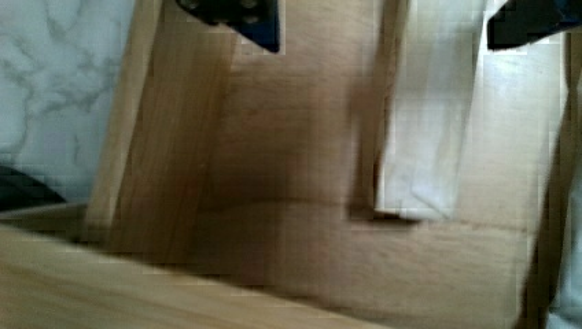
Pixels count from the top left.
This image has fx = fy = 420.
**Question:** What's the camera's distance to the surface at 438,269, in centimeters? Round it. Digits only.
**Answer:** 20

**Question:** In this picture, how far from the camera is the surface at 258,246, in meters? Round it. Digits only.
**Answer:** 0.20

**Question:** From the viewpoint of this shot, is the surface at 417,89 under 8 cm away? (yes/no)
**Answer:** no

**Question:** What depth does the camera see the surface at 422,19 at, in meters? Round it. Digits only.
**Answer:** 0.17

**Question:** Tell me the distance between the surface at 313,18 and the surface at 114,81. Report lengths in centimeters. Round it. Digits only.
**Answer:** 12

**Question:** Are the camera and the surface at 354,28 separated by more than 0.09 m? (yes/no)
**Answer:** yes

